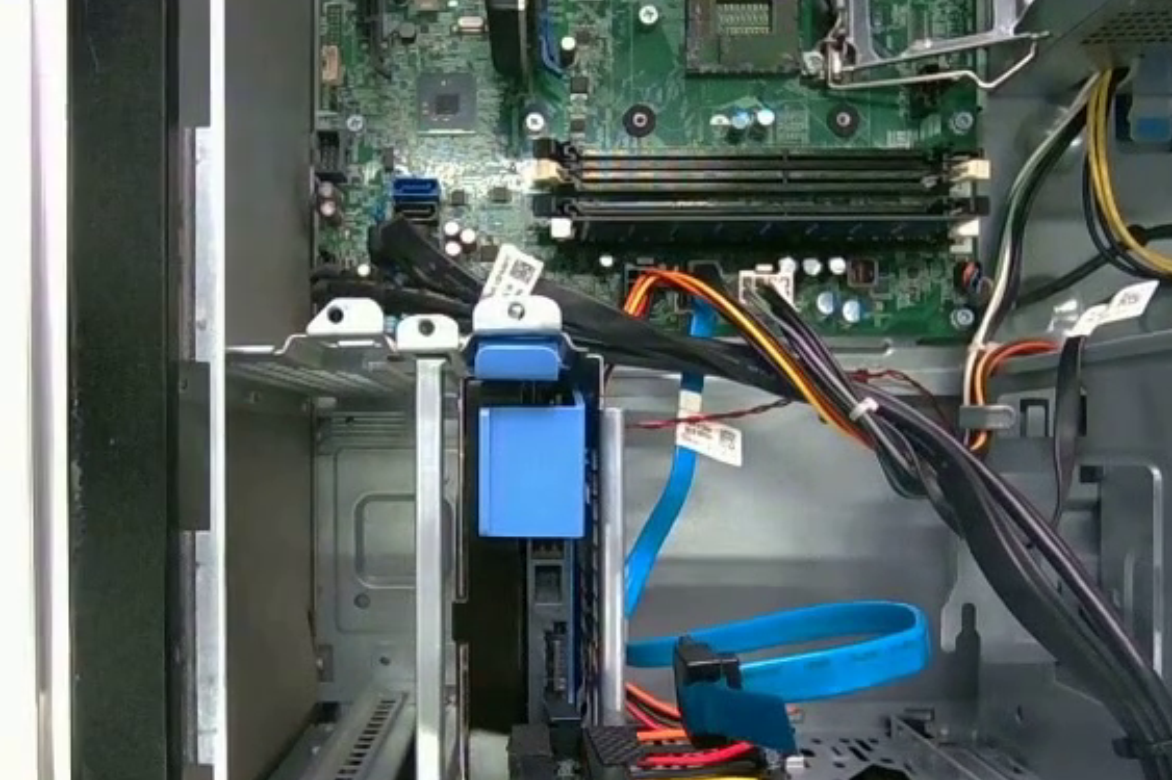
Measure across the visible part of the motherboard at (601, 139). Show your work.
Actual size ~ 24.4 cm
Endpoints: (317, 139), (979, 139)
Size in pixels = 979 - 317 = 662 px
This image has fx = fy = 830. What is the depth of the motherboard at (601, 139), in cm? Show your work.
Distance = focal length * actual size / size in pixels = 830 * 24.4 / 662 = 30.6 cm
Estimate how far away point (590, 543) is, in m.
0.18
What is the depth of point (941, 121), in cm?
30.3
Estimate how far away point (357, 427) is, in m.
0.32
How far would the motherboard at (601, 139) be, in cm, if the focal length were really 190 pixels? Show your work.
Distance = focal length * actual size / size in pixels = 190 * 24.4 / 662 = 7.0 cm
